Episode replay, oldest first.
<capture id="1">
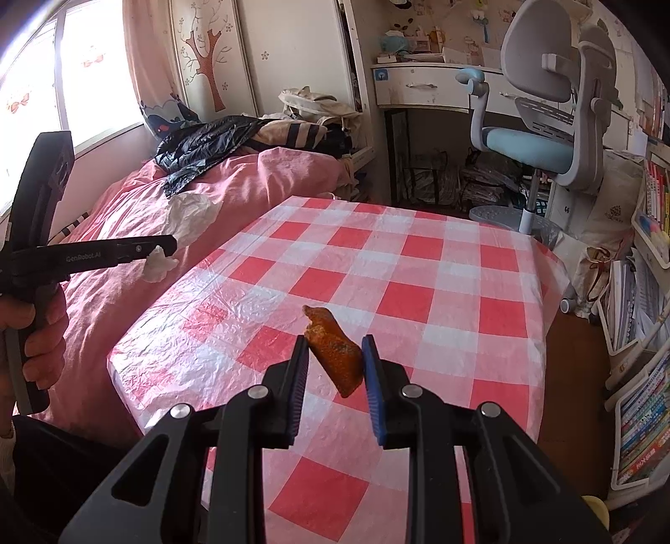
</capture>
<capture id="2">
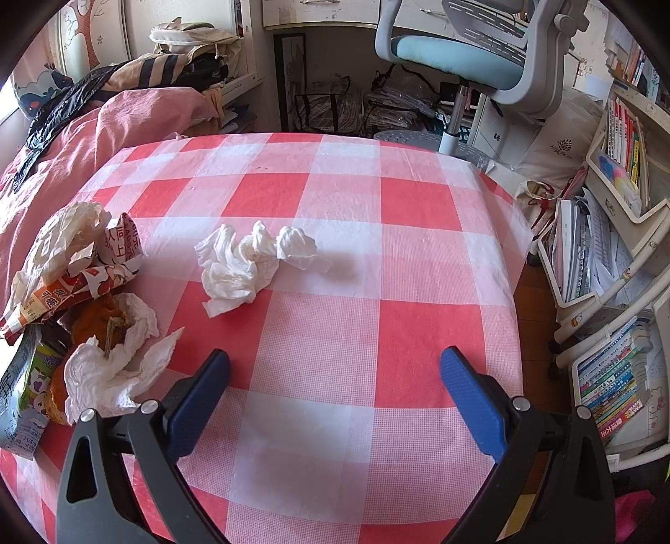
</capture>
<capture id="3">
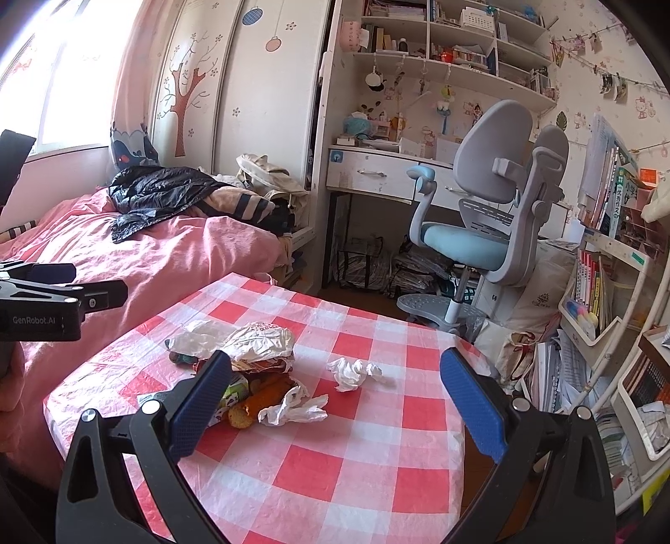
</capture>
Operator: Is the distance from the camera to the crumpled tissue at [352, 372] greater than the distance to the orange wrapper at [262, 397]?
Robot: yes
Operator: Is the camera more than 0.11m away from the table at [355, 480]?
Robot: yes
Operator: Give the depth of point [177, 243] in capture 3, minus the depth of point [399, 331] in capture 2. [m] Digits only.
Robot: 0.408
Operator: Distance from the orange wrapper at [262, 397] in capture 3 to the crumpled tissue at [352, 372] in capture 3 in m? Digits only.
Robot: 0.117
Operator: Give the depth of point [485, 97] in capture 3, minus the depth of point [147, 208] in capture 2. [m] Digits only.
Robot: 0.918
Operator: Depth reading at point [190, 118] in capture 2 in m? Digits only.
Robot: 0.384
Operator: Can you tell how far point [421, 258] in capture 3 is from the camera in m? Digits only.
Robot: 1.450
